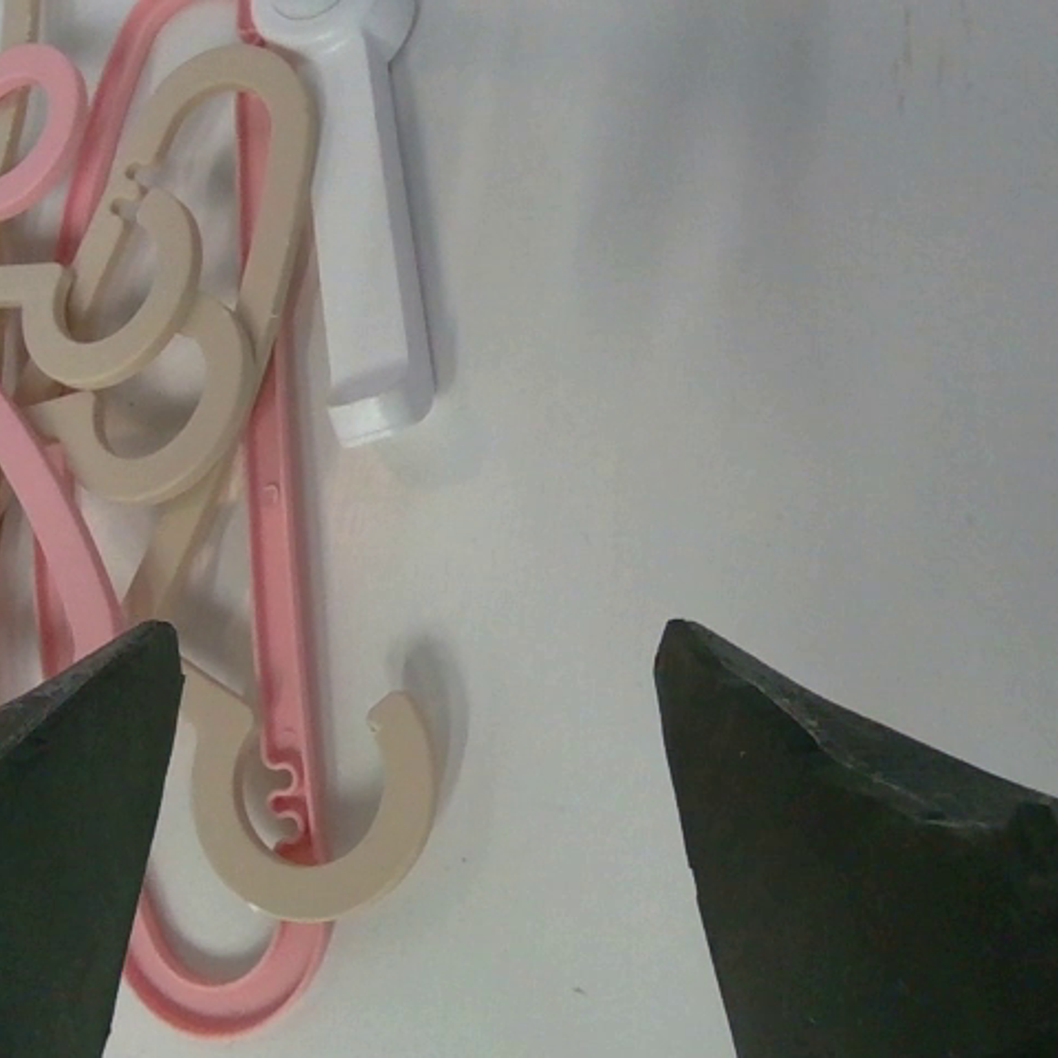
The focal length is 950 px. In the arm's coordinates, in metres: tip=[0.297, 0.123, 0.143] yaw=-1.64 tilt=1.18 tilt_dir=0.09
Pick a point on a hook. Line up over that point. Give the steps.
Hook: pixel (300, 893)
Spot straight below the gripper: (586, 699)
Error right in the image ≈ -0.080 m
Error up in the image ≈ -0.053 m
Image right, in the arm's axes = (cos(yaw), sin(yaw)) = (cos(-1.64), sin(-1.64)) = (-0.069, -0.998)
Image up, in the arm's axes = (-sin(yaw), cos(yaw)) = (0.998, -0.069)
Move = error right × image right + error up × image up = -0.080 × (-0.069, -0.998) + (-0.053) × (0.998, -0.069) = (-0.047, 0.083) m
Target = tip + move = (0.297, 0.123) + (-0.047, 0.083) = (0.250, 0.206) m
Length of the move = √((-0.047)² + 0.083²) = 0.095 m
Already lined up (within 0.02 m)? 0.095 ≥ 0.02, so no
